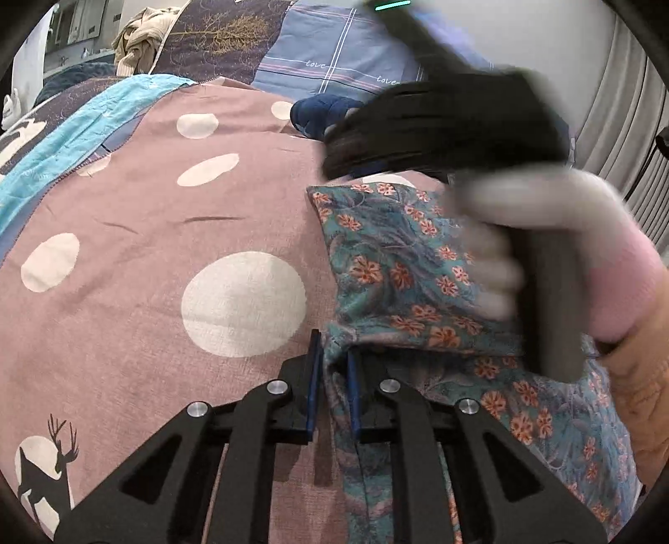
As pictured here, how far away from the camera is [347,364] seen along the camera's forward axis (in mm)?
99

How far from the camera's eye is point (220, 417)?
2.63 inches

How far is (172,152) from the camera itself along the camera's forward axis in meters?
0.26

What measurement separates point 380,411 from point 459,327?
84 millimetres

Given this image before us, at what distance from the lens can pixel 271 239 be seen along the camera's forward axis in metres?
0.17

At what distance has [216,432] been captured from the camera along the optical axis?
0.06m

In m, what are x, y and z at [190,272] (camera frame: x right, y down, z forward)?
(-0.085, -0.001, 0.138)

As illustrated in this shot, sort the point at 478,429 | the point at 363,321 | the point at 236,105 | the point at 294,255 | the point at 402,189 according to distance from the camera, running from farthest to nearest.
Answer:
the point at 236,105 > the point at 402,189 > the point at 294,255 > the point at 363,321 > the point at 478,429

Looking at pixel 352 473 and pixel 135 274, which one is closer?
pixel 352 473

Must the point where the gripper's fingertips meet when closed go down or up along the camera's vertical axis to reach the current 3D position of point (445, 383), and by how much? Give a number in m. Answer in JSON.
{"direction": "down", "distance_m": 0.022}

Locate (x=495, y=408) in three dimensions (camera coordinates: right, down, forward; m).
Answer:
(0.090, 0.074, 0.107)

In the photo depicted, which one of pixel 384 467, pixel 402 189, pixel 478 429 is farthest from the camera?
pixel 402 189

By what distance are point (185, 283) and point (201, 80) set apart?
915 mm

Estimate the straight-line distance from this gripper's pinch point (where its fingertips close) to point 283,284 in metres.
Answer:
0.04

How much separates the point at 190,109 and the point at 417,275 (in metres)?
0.45

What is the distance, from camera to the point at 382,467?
0.08 metres

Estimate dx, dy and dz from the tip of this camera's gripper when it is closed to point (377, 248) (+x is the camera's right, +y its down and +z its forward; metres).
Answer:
(0.030, -0.051, 0.035)

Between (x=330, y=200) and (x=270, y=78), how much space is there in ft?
2.54

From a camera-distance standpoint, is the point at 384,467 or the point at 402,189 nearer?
the point at 384,467

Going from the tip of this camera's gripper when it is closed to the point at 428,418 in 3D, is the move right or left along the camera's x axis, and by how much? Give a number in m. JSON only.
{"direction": "right", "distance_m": 0.028}

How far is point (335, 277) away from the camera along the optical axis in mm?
151

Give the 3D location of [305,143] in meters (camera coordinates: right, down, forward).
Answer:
(-0.034, -0.171, 0.307)

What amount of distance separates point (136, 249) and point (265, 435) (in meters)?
0.16

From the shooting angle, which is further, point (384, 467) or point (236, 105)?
point (236, 105)

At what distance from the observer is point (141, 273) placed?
13.0 cm

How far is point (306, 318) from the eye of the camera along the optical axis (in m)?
0.13

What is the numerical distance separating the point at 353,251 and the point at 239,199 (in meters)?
0.11
